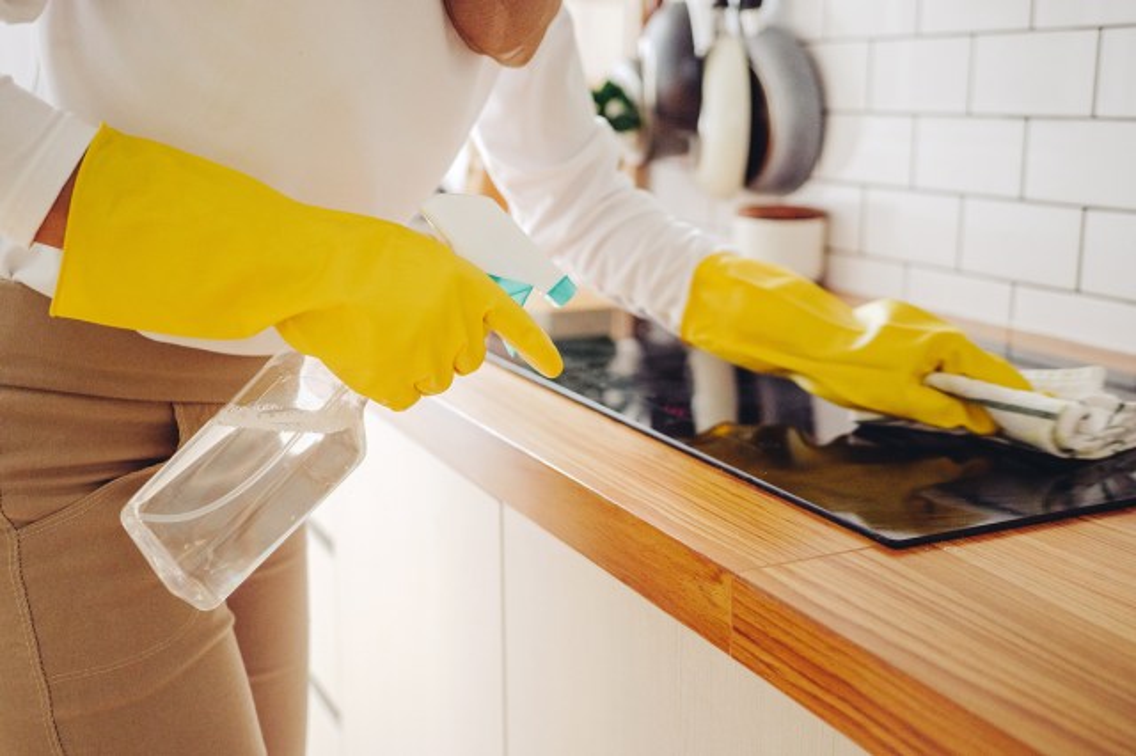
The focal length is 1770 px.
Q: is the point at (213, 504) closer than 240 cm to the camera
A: Yep.
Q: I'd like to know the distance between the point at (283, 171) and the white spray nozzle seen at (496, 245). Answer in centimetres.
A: Roughly 12.9 cm in a straight line.
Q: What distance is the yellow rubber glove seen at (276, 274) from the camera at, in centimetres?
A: About 92.9 cm.
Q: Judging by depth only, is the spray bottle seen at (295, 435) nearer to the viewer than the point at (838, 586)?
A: Nope.
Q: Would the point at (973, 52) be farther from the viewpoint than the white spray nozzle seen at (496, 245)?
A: Yep.
